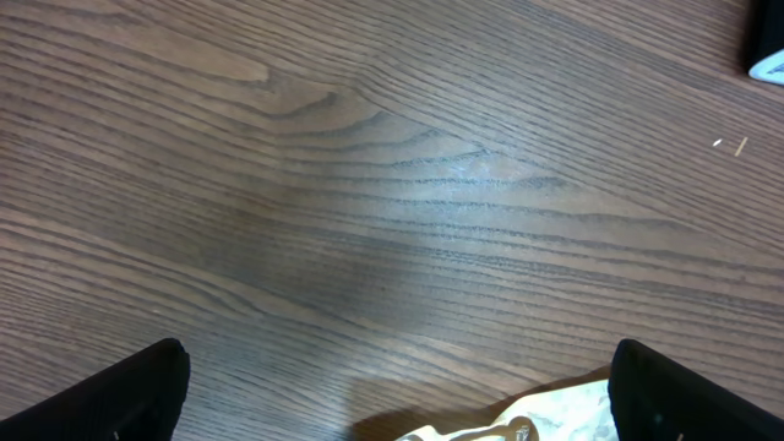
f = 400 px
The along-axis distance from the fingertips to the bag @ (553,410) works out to 10.7 cm.
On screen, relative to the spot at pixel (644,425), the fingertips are higher.
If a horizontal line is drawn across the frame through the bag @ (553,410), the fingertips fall above it.
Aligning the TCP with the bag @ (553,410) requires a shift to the right.
